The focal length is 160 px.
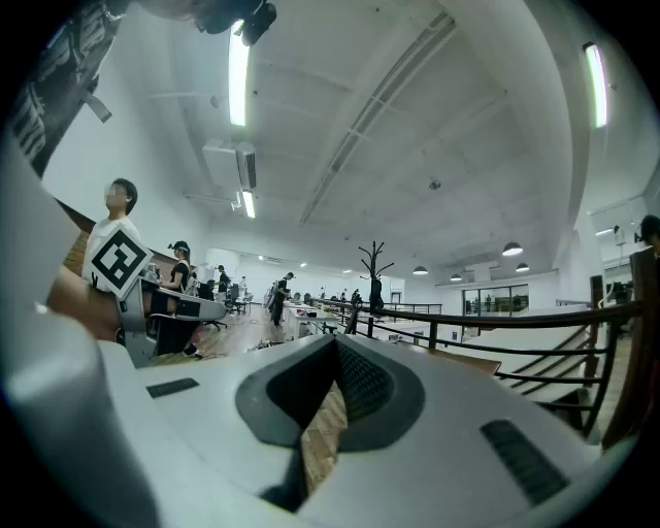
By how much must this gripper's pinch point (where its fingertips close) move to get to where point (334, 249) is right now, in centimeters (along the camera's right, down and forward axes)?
(-2.7, -36.8, 551.9)

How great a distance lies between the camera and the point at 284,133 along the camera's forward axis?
204.4 cm

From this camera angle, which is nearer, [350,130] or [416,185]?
[350,130]

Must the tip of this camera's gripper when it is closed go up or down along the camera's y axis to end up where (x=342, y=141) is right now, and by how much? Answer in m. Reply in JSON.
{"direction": "up", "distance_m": 1.856}

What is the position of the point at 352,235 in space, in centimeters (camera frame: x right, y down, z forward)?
(62.4, -83.2, 579.0)

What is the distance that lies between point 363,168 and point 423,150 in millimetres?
1189

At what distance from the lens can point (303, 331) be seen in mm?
4089

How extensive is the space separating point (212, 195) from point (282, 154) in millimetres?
2352

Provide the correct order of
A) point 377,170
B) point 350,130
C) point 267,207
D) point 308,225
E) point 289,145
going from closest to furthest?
point 350,130 < point 289,145 < point 377,170 < point 267,207 < point 308,225

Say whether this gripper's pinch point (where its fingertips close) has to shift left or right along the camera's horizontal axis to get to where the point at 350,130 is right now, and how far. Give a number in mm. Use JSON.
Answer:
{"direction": "right", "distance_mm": 191}

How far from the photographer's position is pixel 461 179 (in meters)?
2.61

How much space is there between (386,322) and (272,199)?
637.0 cm

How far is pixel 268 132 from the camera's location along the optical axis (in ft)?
6.50

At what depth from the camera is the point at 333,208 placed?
4436 millimetres

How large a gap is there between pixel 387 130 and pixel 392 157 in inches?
23.21

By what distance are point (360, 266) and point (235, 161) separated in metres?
5.06

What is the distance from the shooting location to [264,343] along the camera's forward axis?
242.0 centimetres

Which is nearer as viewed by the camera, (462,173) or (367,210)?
(462,173)

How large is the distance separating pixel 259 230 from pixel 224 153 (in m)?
3.31

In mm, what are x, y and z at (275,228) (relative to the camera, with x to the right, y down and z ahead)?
(-2002, -982, 4969)

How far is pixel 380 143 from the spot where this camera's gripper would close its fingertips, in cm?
302.3

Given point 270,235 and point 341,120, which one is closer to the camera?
point 341,120

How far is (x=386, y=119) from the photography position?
178.0cm

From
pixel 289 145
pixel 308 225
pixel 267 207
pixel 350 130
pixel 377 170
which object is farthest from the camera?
pixel 308 225

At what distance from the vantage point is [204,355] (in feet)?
5.65

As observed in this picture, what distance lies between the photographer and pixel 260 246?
4807mm

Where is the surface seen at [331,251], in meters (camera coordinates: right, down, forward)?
(-0.146, -0.238, 5.589)
